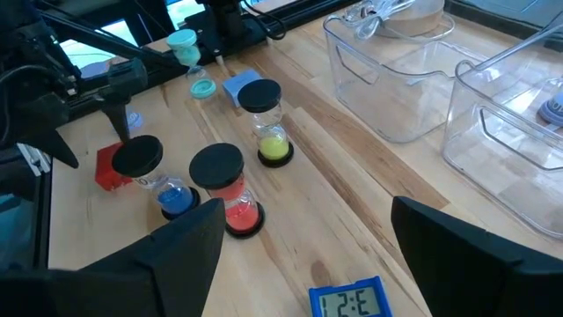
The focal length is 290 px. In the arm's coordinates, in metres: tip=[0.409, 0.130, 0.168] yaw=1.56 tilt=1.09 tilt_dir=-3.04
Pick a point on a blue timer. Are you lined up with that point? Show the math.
Blue timer: at (356, 299)
Where the gripper would land if lowered straight down: (346, 315)
Offset right in the image ~ 0.010 m
Offset up in the image ~ 0.009 m
Image right, in the arm's axes = (cos(yaw), sin(yaw)) = (cos(1.56), sin(1.56)) = (0.011, 1.000)
Image up, in the arm's axes = (-sin(yaw), cos(yaw)) = (-1.000, 0.011)
Move = offset right * image right + offset up * image up = 0.010 * (0.011, 1.000) + 0.009 * (-1.000, 0.011) = (-0.009, 0.010) m
New position = tip + move = (0.409, 0.130) + (-0.009, 0.010) = (0.400, 0.140) m
Distance to move = sqrt((-0.009)**2 + 0.010**2) = 0.013 m
Lined up (within 0.02 m)? 0.013 < 0.02, so yes
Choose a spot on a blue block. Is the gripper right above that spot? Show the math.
Blue block: at (235, 83)
Where the gripper would land if lowered straight down: (346, 315)
Offset right in the image ~ -0.127 m
Offset up in the image ~ 0.325 m
Image right, in the arm's axes = (cos(yaw), sin(yaw)) = (cos(1.56), sin(1.56)) = (0.011, 1.000)
Image up, in the arm's axes = (-sin(yaw), cos(yaw)) = (-1.000, 0.011)
Move = offset right * image right + offset up * image up = -0.127 * (0.011, 1.000) + 0.325 * (-1.000, 0.011) = (-0.326, -0.123) m
New position = tip + move = (0.409, 0.130) + (-0.326, -0.123) = (0.083, 0.007) m
Distance to move = sqrt((-0.326)**2 + (-0.123)**2) = 0.348 m
Lined up (within 0.02 m)? 0.348 >= 0.02, so no
